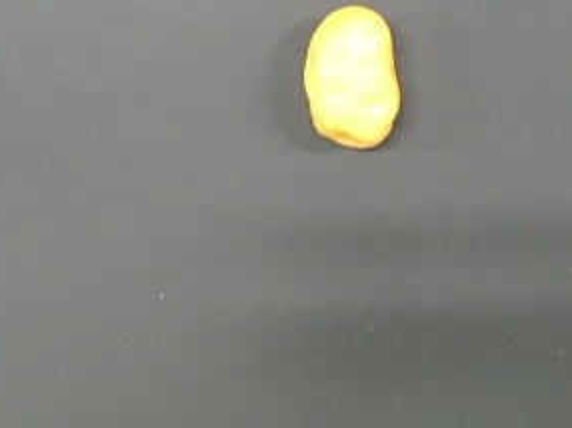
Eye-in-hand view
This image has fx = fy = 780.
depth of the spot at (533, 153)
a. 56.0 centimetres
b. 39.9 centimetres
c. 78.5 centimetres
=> a.
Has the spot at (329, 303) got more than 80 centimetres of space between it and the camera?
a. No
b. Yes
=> a.
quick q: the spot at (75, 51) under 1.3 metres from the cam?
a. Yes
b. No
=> a.
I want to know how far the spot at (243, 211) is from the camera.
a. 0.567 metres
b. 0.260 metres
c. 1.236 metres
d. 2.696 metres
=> a.
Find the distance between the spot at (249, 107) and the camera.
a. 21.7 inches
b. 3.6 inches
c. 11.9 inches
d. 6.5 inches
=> a.
